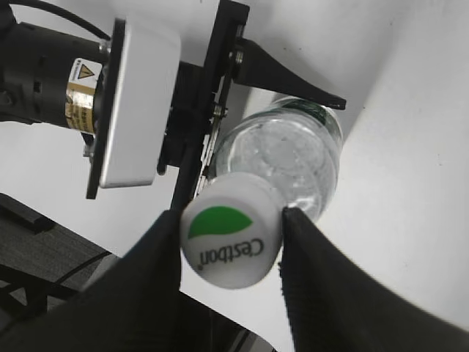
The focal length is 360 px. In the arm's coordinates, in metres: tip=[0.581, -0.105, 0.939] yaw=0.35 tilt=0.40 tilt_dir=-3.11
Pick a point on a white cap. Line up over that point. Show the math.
White cap: pixel (231, 237)
Going straight down, the gripper lands at: (232, 238)
Offset right in the image ≈ 0.004 m
Offset up in the image ≈ 0.007 m
Image right, in the arm's axes = (cos(yaw), sin(yaw)) = (cos(0.35), sin(0.35)) = (0.939, 0.343)
Image up, in the arm's axes = (-sin(yaw), cos(yaw)) = (-0.343, 0.939)
Move = offset right × image right + offset up × image up = 0.004 × (0.939, 0.343) + 0.007 × (-0.343, 0.939) = (0.001, 0.008) m
Target = tip + move = (0.581, -0.105) + (0.001, 0.008) = (0.582, -0.097) m
Length of the move = √(0.001² + 0.008²) = 0.008 m
Lined up already (within 0.02 m)? 0.008 < 0.02, so yes
